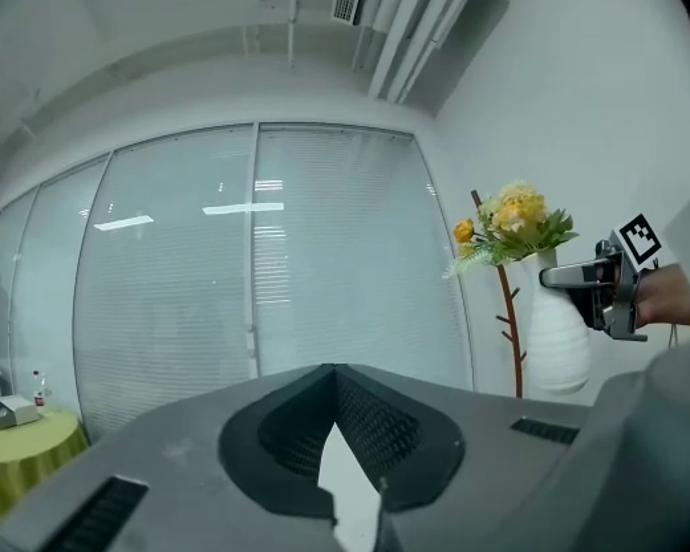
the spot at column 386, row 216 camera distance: 0.96 meters
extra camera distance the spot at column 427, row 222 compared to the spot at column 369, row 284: 0.15 meters
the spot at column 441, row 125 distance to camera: 1.19 meters
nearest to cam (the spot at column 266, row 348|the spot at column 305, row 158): The spot at column 266, row 348
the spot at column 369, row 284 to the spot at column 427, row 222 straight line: 0.49 meters
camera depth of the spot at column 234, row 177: 0.81 meters
